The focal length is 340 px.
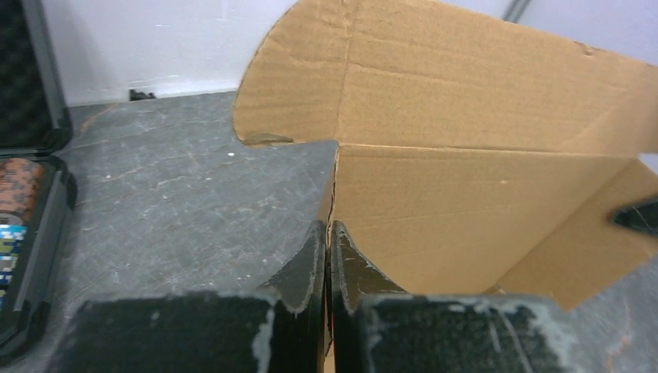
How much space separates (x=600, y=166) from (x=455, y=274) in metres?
0.138

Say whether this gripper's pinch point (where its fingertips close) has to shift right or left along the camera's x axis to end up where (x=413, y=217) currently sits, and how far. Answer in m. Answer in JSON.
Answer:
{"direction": "right", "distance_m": 0.050}

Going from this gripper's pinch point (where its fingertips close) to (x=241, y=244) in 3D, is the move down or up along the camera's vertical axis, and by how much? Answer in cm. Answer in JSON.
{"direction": "down", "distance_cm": 5.0}

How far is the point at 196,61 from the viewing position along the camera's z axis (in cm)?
55.2

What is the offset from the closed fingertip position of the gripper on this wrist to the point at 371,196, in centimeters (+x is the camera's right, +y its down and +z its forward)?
(2.1, -1.4, 2.4)

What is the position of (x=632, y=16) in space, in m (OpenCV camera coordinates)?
(0.515, -0.294, 0.575)

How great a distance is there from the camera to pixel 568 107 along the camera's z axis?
185 mm

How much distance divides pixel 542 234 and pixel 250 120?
298mm

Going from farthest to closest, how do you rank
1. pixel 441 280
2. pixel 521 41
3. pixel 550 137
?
pixel 441 280 > pixel 550 137 > pixel 521 41

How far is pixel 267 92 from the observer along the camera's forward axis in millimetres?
115

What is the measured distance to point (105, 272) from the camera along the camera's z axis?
0.354 metres

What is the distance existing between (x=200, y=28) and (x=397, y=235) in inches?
18.89

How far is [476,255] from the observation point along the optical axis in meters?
0.283

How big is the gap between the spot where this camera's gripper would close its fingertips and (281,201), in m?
0.315

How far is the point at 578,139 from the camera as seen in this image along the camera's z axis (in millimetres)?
209

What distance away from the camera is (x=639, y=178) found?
25.1 centimetres

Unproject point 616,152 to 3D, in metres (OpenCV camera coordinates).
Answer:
(0.202, -0.025, 0.238)

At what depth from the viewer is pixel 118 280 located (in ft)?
1.154

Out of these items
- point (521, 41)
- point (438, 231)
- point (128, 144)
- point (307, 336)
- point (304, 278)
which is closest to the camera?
point (307, 336)

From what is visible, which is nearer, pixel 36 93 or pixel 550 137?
pixel 550 137

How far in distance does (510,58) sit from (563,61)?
0.035 meters

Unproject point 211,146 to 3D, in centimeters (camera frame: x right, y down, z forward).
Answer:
(-18.2, -6.1, 49.6)

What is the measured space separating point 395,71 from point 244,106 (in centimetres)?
6.0

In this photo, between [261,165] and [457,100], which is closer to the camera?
[457,100]

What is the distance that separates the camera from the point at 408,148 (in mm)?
161

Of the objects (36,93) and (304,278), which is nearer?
(304,278)

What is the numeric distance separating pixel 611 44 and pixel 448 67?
0.691 meters
